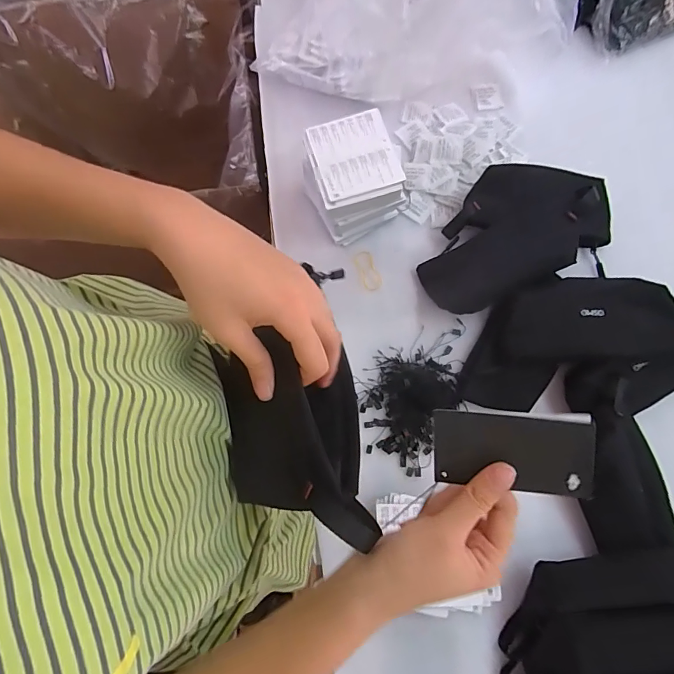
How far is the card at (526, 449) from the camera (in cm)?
26.5
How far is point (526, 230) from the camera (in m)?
0.50
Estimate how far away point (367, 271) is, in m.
0.57
